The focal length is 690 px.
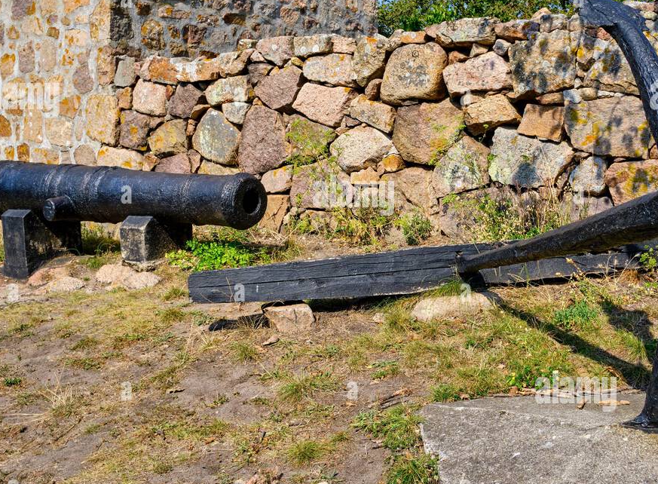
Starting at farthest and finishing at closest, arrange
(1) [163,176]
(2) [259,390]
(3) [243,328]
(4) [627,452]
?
(1) [163,176] > (3) [243,328] > (2) [259,390] > (4) [627,452]

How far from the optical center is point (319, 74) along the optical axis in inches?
251

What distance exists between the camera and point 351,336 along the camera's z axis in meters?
4.14

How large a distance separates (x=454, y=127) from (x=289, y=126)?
1.73 metres

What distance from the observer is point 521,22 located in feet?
17.1

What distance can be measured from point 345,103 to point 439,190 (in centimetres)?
128

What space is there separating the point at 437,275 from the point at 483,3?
857 cm

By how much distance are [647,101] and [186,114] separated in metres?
5.64

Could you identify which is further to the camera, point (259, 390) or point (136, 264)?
point (136, 264)

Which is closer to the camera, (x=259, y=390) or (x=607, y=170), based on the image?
(x=259, y=390)

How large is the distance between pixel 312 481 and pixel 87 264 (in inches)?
171

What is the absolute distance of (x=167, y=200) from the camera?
18.3ft

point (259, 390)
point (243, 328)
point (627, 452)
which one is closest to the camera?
point (627, 452)

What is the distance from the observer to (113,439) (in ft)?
10.5

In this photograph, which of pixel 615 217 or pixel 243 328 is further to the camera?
pixel 243 328

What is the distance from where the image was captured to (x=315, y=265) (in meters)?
4.30

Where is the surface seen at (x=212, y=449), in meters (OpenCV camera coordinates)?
(-0.50, 0.90, 2.99)

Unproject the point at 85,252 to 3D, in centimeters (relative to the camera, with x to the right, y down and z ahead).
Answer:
(-240, 10, 686)

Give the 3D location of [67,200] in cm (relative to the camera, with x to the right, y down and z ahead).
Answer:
(-226, -36, 601)

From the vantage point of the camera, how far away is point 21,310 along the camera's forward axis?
17.8 ft

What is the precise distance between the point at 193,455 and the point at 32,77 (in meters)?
6.58

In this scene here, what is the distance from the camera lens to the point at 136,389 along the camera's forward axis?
12.3 ft

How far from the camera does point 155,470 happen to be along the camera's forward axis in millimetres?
2844
